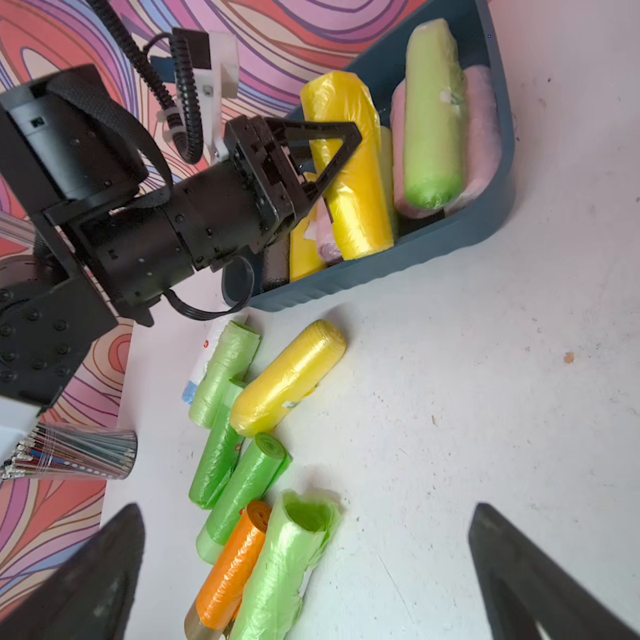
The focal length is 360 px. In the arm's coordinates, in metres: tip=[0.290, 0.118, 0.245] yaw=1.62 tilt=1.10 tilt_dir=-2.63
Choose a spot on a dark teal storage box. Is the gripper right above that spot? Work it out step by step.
Dark teal storage box: pixel (446, 234)
Where the gripper would land: (525, 518)
Offset right in the image ≈ 0.002 m
Offset up in the image ≈ 0.190 m
Image right, in the arm's axes = (cos(yaw), sin(yaw)) = (cos(1.62), sin(1.62)) = (-0.049, 0.999)
Image up, in the arm's axes = (-sin(yaw), cos(yaw)) = (-0.999, -0.049)
Move = offset right × image right + offset up × image up = 0.002 × (-0.049, 0.999) + 0.190 × (-0.999, -0.049) = (-0.190, -0.007) m
Target = tip + move = (0.290, 0.118) + (-0.190, -0.007) = (0.100, 0.111) m
Distance to move = √((-0.190)² + (-0.007)²) = 0.190 m
Lined up (within 0.02 m)? 0.190 ≥ 0.02, so no
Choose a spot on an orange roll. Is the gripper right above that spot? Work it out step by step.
Orange roll: pixel (218, 601)
Where the gripper would land: (525, 518)
Offset right in the image ≈ -0.297 m
Offset up in the image ≈ -0.077 m
Image right, in the arm's axes = (cos(yaw), sin(yaw)) = (cos(1.62), sin(1.62)) = (-0.049, 0.999)
Image up, in the arm's axes = (-sin(yaw), cos(yaw)) = (-0.999, -0.049)
Move = offset right × image right + offset up × image up = -0.297 × (-0.049, 0.999) + (-0.077) × (-0.999, -0.049) = (0.091, -0.293) m
Target = tip + move = (0.290, 0.118) + (0.091, -0.293) = (0.381, -0.175) m
Distance to move = √(0.091² + (-0.293)²) = 0.307 m
Lined up (within 0.02 m)? 0.307 ≥ 0.02, so no
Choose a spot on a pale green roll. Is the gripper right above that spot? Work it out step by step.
Pale green roll: pixel (435, 81)
Where the gripper would land: (525, 518)
Offset right in the image ≈ 0.027 m (as if seen from straight overhead; perspective puts the point's pixel left of the landing spot)
Offset up in the image ≈ 0.305 m
Image right, in the arm's axes = (cos(yaw), sin(yaw)) = (cos(1.62), sin(1.62)) = (-0.049, 0.999)
Image up, in the arm's axes = (-sin(yaw), cos(yaw)) = (-0.999, -0.049)
Move = offset right × image right + offset up × image up = 0.027 × (-0.049, 0.999) + 0.305 × (-0.999, -0.049) = (-0.306, 0.012) m
Target = tip + move = (0.290, 0.118) + (-0.306, 0.012) = (-0.016, 0.130) m
Distance to move = √((-0.306)² + 0.012²) = 0.306 m
Lined up (within 0.02 m)? 0.306 ≥ 0.02, so no
